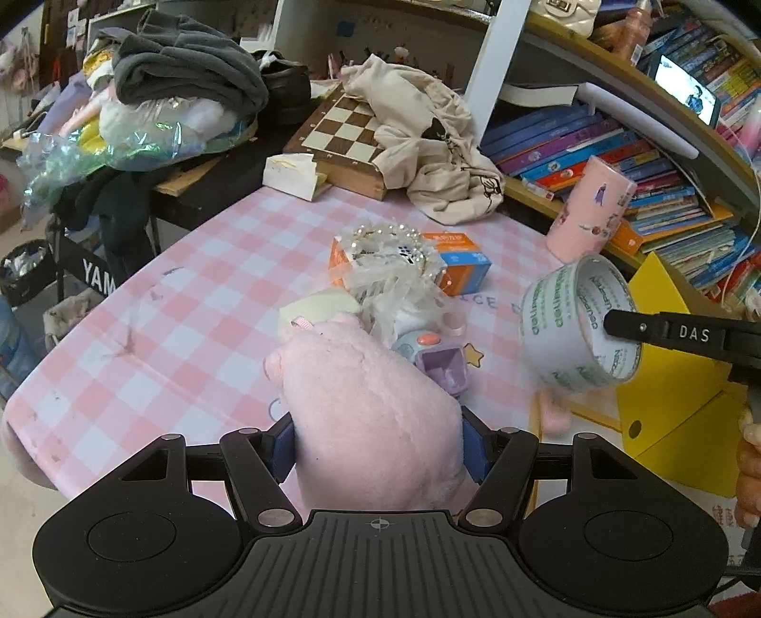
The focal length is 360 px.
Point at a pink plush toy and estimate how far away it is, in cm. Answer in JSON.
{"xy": [379, 432], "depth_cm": 11.8}
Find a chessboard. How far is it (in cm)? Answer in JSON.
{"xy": [339, 134], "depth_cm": 43.7}
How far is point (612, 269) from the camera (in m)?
0.200
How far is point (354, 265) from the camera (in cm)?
28.4
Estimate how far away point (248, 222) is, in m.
0.360
